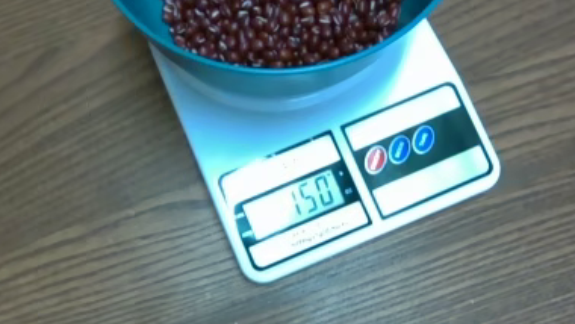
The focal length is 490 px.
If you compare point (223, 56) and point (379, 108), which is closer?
point (223, 56)

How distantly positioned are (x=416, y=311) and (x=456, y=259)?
36 mm

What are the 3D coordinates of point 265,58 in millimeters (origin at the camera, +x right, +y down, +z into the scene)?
(-11, -50, 246)

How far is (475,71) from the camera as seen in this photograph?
1.030 feet

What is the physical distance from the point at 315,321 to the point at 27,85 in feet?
0.746

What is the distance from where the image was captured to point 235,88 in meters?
0.228

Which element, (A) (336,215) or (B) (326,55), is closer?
(B) (326,55)

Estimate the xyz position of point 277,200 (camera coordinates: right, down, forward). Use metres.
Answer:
(-0.006, 0.021, 0.267)

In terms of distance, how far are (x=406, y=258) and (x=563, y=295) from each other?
3.36 inches

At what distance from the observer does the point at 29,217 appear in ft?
0.901

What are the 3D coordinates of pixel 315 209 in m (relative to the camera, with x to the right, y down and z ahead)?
(0.014, 0.026, 0.267)

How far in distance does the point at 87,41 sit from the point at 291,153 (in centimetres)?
15.4

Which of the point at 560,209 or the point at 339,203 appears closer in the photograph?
the point at 339,203

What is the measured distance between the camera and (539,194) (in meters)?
0.293

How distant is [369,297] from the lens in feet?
0.890

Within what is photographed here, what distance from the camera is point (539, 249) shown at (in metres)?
0.284

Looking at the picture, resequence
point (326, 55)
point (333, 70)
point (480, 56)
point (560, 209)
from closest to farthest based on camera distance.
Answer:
point (333, 70) < point (326, 55) < point (560, 209) < point (480, 56)

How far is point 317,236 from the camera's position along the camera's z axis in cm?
26.4

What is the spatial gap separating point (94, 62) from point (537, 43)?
27.3 centimetres

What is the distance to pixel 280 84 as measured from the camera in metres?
0.213

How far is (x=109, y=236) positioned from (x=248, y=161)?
0.092 m

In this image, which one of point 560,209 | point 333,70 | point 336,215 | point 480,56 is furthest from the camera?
point 480,56

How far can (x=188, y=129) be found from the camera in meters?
0.273
